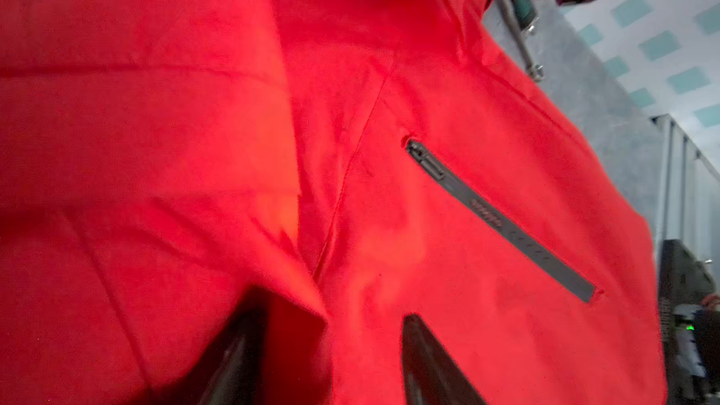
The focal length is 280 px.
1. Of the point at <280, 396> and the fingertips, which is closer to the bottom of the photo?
the point at <280, 396>
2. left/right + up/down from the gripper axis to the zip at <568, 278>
right: 17.0 centimetres; down: 6.2 centimetres
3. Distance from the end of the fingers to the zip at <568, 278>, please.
19.8 centimetres
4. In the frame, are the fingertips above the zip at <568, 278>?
no
